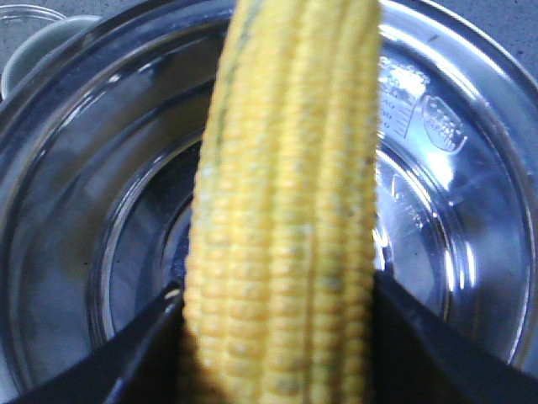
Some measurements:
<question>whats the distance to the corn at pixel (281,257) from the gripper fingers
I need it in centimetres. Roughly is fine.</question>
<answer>3 centimetres from the fingertips.</answer>
